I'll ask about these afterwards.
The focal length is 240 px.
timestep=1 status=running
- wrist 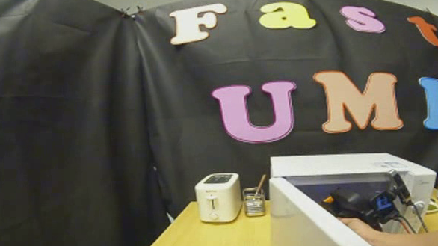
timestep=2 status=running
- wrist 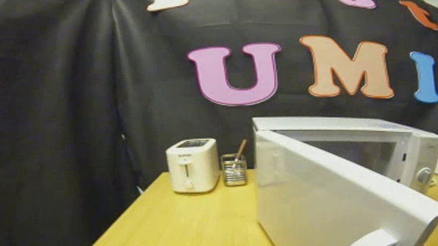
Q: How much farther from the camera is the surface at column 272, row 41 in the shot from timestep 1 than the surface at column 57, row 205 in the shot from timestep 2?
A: 0.334 m
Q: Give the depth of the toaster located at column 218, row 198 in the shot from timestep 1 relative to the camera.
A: 0.724 m
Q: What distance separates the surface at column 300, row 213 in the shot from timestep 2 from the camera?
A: 0.269 m
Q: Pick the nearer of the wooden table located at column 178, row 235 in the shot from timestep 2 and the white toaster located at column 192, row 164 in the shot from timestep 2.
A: the wooden table
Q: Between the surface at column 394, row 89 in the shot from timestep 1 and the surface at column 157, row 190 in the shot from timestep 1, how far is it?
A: 1.146 m
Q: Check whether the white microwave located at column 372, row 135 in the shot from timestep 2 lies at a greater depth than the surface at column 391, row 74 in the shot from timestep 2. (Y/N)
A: N
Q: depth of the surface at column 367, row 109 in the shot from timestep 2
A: 0.770 m
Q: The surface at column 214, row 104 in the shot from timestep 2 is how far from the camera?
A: 0.855 m
